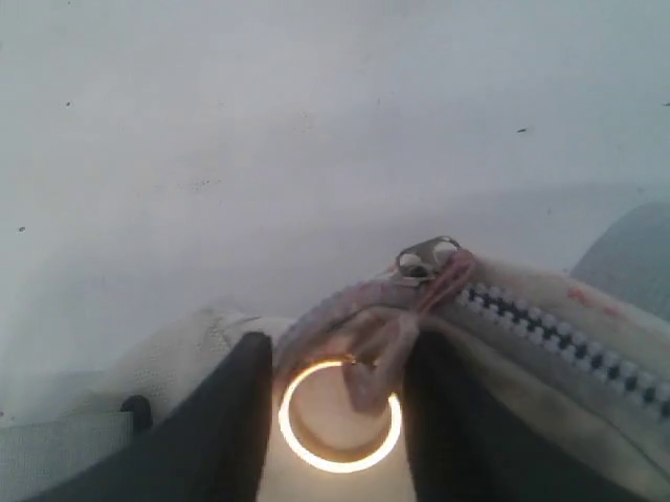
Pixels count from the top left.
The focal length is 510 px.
Tell me the distance between the surface at (x=134, y=173) and the surface at (x=183, y=335).
10.3 centimeters.
Which is farther out, the surface at (x=183, y=335) or the surface at (x=291, y=101)?
The surface at (x=291, y=101).
Pick the farther one: the surface at (x=345, y=30) or the surface at (x=449, y=130).
The surface at (x=345, y=30).
Checking: how far is the surface at (x=461, y=237) from my camera right now?
21.0 centimeters.
please estimate depth for the surface at (x=400, y=63)
25.4 centimeters.
